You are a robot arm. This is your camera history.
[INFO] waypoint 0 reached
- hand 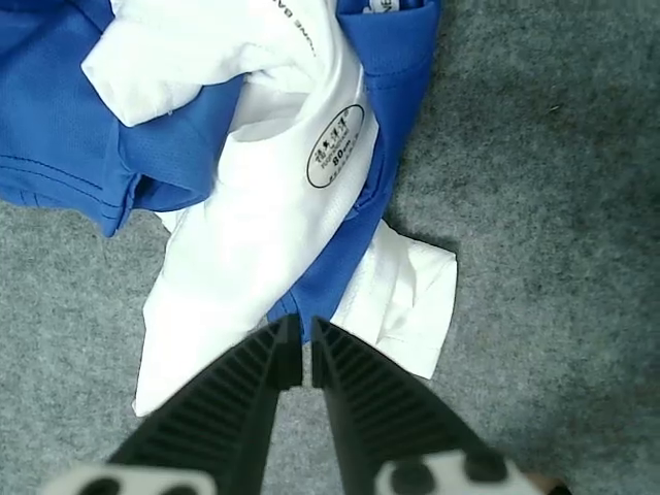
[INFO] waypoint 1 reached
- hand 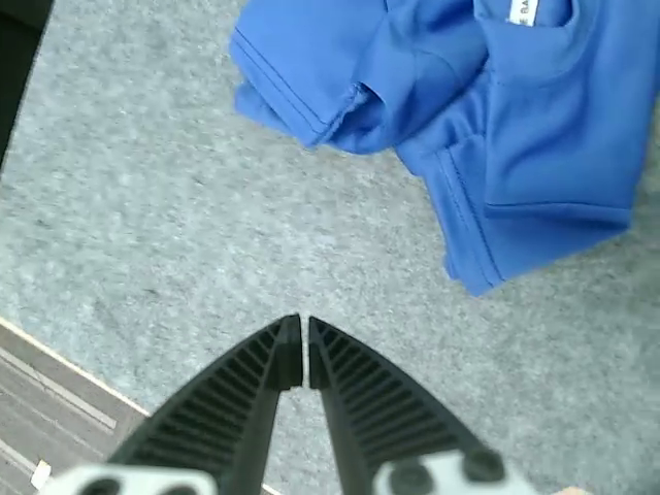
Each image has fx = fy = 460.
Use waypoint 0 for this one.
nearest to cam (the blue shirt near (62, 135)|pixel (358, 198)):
pixel (358, 198)
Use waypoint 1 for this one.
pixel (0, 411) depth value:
1258 mm
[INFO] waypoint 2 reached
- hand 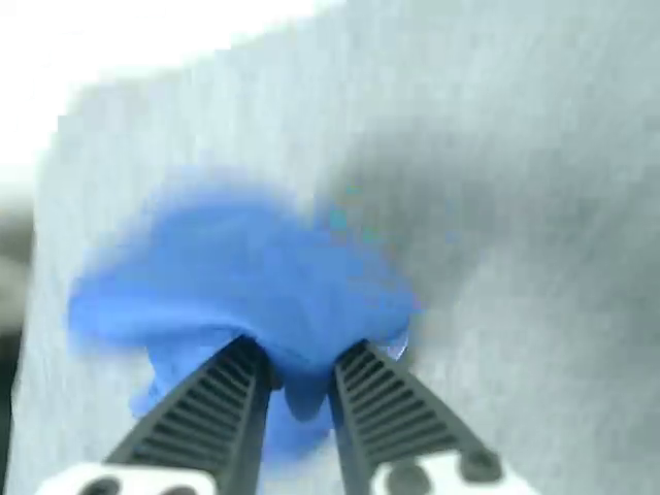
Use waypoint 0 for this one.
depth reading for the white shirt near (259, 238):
174 mm
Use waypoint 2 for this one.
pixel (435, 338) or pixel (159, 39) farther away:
pixel (159, 39)
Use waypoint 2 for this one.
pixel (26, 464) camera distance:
410 mm
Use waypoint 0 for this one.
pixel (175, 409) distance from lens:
93 mm
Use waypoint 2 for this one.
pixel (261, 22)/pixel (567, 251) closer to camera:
pixel (567, 251)
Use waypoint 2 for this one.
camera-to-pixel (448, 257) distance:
314 mm
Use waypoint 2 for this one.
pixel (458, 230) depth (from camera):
316 mm
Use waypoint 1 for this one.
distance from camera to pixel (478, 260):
232 mm
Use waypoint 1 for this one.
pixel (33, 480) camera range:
1247 mm
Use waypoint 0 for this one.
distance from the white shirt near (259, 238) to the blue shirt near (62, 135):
114 mm
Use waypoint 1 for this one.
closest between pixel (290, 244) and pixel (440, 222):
pixel (440, 222)
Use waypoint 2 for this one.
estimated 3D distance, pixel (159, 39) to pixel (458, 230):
356 mm
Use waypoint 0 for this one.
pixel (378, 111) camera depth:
163 mm
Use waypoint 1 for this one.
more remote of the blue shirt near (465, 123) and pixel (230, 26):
pixel (230, 26)
